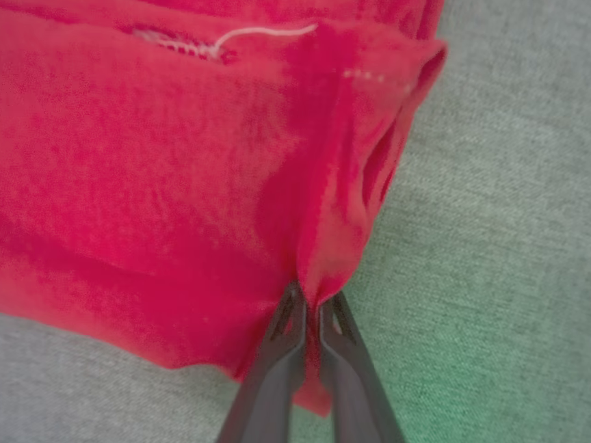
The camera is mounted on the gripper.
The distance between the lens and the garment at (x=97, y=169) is 9.1 cm.
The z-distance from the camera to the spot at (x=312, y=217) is 8.4 cm.
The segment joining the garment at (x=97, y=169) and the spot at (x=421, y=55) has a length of 8.8 cm.
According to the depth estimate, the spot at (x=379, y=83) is 8.0 cm from the camera.
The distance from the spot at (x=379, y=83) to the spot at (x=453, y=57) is 2.7 cm.
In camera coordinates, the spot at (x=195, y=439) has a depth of 9.7 cm.
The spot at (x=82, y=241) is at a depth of 9.3 cm.
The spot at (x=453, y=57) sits 9.0 cm from the camera.
